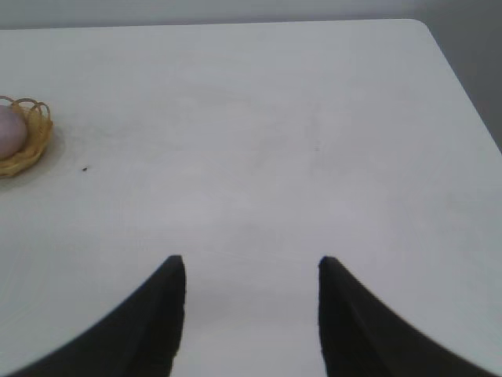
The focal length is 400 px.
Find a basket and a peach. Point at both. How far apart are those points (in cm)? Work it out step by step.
Basket: at (31, 141), depth ≈ 31.4 cm
Peach: at (9, 132), depth ≈ 29.5 cm
Gap in the image plane ≈ 0.7 cm
Depth gap = 31.4 - 29.5 = 1.9 cm
Distance = sqrt(gap in the image plane^2 + depth gap^2) = sqrt(0.7^2 + 1.9^2) = 2.0 cm
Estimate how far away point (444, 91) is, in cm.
35.8
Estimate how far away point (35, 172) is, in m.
0.311
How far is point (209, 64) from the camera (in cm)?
39.7
